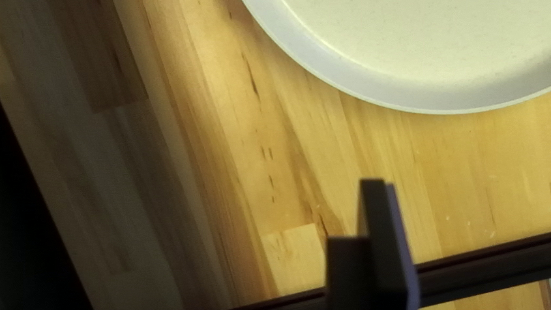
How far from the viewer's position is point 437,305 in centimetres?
42.8

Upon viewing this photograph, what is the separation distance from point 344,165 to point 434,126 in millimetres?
56

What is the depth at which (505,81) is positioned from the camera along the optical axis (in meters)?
0.377

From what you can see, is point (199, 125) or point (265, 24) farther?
point (199, 125)

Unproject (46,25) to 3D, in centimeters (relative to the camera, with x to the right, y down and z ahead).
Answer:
(-12.5, -7.0, 39.5)

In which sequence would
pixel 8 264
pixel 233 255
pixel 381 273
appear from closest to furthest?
pixel 381 273, pixel 233 255, pixel 8 264

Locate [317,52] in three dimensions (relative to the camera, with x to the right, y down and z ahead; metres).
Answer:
(0.023, -0.054, 0.378)

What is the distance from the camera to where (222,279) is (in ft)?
1.417

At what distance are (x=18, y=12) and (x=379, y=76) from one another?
0.200 m

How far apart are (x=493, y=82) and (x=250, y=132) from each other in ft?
0.452

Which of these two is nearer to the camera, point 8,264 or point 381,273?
point 381,273

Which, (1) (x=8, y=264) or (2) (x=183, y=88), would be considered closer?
(2) (x=183, y=88)

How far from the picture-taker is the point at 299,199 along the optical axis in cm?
41.3

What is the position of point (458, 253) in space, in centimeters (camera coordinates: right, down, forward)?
(11.1, 6.0, 41.7)

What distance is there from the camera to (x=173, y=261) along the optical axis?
43.1 cm

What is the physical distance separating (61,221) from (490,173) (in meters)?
0.258

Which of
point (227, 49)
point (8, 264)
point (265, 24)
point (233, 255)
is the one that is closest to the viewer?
point (265, 24)

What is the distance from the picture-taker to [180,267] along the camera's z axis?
43.2 centimetres

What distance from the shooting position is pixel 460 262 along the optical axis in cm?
41.6

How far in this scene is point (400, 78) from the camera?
1.258 feet

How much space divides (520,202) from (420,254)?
0.218ft

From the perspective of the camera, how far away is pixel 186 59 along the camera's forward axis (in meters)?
0.395

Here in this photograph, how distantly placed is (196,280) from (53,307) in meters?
0.128
